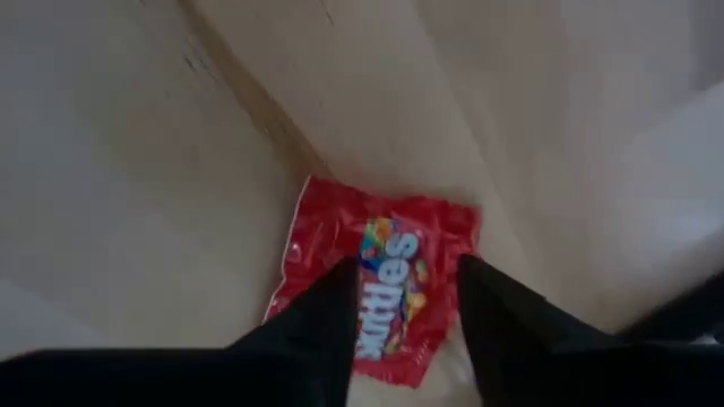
Compute the depth of the point at (584, 230) in camera coordinates. ~14.7 cm
Work out how far the point at (318, 263) is from the camera's viewpoint. ~12.0 cm
Need to know the nearer one: the point at (640, 267) or the point at (210, 169). The point at (210, 169)
Looking at this photo, what's the depth of the point at (417, 158)? ~11.7 cm
Camera-to-point at (45, 326) range? ~11.6 cm
What's the z-distance of the point at (217, 153) from the camera? ~10.2 cm
The point at (217, 153) from the point at (640, 267), distance? ~18.4 cm
What is the true 3D distance from the point at (584, 230) to the point at (318, 263)? ~10.8 cm
